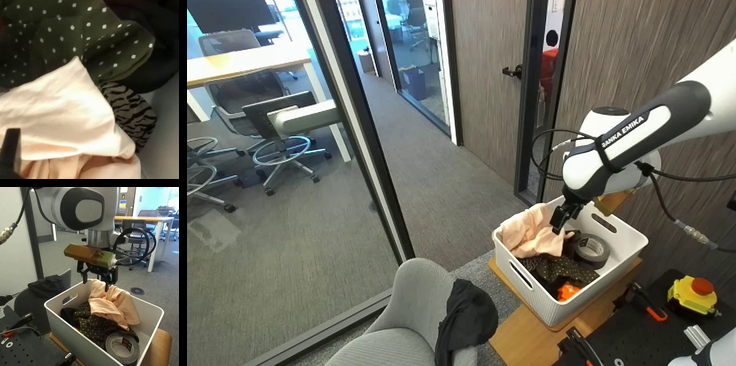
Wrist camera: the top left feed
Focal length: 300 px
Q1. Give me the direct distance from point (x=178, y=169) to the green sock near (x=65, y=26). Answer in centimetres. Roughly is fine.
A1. Roughly 20 cm

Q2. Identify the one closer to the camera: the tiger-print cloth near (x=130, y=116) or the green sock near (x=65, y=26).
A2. The green sock

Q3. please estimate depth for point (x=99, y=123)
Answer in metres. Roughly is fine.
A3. Roughly 0.30 m

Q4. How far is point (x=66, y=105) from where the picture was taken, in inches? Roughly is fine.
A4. Roughly 11 in

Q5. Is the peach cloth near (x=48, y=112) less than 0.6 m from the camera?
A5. Yes

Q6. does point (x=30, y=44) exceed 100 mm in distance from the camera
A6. Yes

